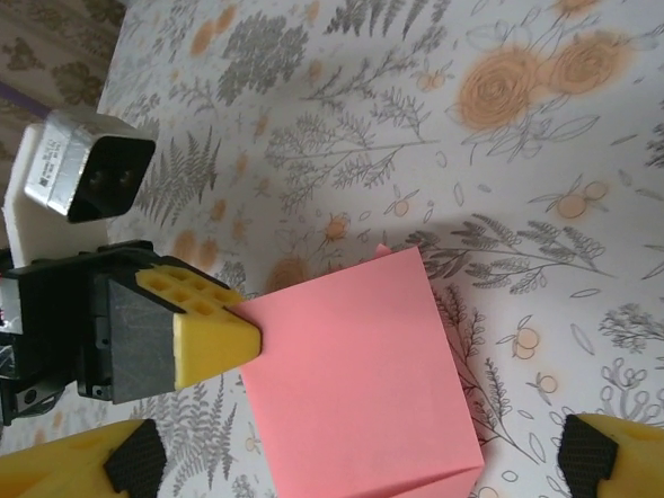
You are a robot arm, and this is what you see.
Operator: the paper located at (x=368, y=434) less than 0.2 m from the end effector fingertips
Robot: yes
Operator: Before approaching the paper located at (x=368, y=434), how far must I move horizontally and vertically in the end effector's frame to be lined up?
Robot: right 0.004 m and down 0.074 m
